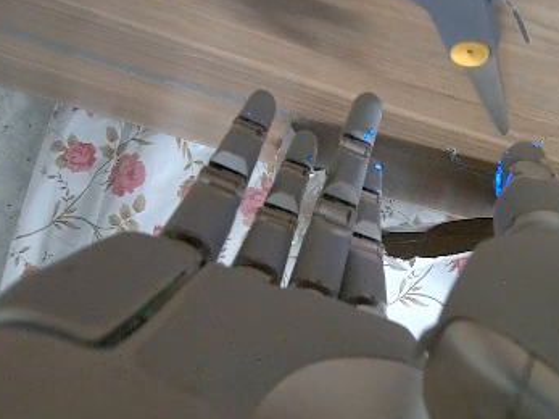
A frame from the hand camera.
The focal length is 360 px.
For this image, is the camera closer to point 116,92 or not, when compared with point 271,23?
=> no
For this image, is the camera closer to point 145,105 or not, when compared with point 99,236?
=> yes
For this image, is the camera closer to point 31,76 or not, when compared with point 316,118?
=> no
